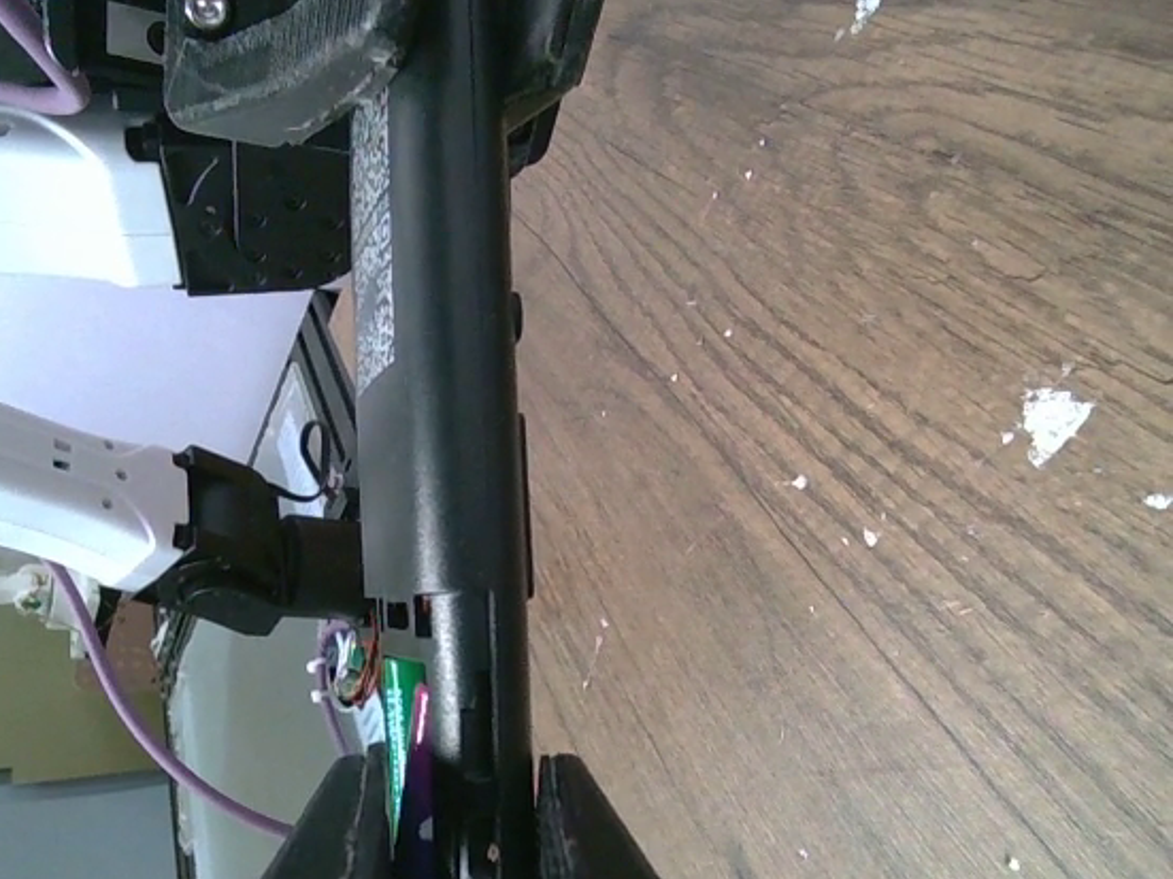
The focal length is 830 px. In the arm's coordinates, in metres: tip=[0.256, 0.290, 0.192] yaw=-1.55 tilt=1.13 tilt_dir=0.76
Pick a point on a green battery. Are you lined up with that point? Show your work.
Green battery: pixel (399, 684)
Going straight down, the gripper lands at: (1131, 780)
Offset right in the picture ≈ -0.006 m
Offset up in the picture ≈ 0.013 m
Picture right, in the arm's axes = (cos(yaw), sin(yaw)) = (cos(-1.55), sin(-1.55)) = (0.021, -1.000)
Picture up, in the arm's axes = (-sin(yaw), cos(yaw)) = (1.000, 0.021)
Move = offset right × picture right + offset up × picture up = -0.006 × (0.021, -1.000) + 0.013 × (1.000, 0.021) = (0.013, 0.006) m
Goal = tip + move = (0.256, 0.290) + (0.013, 0.006) = (0.269, 0.296) m
Distance to move = √(0.013² + 0.006²) = 0.014 m
Lined up (within 0.02 m)? 0.014 < 0.02, so yes
